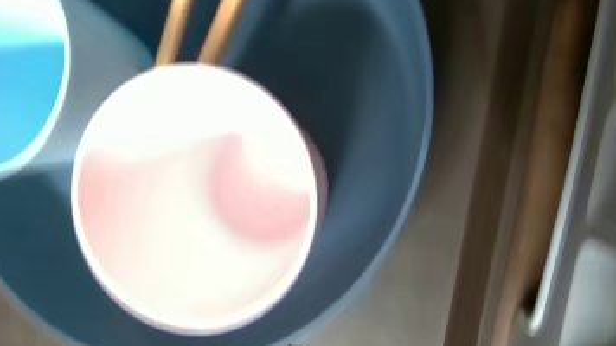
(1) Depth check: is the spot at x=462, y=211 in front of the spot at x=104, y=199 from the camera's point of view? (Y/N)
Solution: N
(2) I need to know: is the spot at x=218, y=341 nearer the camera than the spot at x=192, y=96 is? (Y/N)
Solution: N
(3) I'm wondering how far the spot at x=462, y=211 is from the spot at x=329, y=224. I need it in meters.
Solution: The estimated distance from the spot at x=462, y=211 to the spot at x=329, y=224 is 0.052 m.
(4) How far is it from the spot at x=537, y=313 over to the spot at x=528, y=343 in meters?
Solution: In the real scene, the spot at x=537, y=313 and the spot at x=528, y=343 are separated by 0.011 m, point to point.
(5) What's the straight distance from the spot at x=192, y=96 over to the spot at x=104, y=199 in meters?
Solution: The real-world distance between the spot at x=192, y=96 and the spot at x=104, y=199 is approximately 0.044 m.
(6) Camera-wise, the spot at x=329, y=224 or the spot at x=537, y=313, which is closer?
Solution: Checking the spot at x=329, y=224 against the spot at x=537, y=313, the one with less depth is the spot at x=537, y=313.
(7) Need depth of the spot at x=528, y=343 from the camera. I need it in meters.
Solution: The z-distance from the camera to the spot at x=528, y=343 is 0.195 m.
